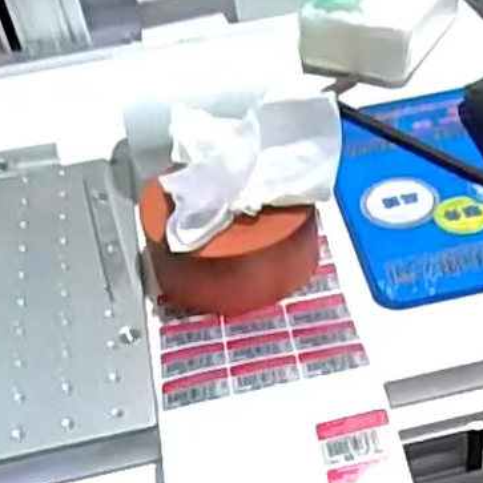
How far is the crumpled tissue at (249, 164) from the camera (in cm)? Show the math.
Edge pixels: (158, 178), (335, 178)
Actual span ≈ 9.7 cm
Span in the image = 335 - 158 = 177 px
Focal length ≈ 890 px
Depth = focal length * actual span / span in the image = 890 * 9.7 / 177 = 48.8 cm
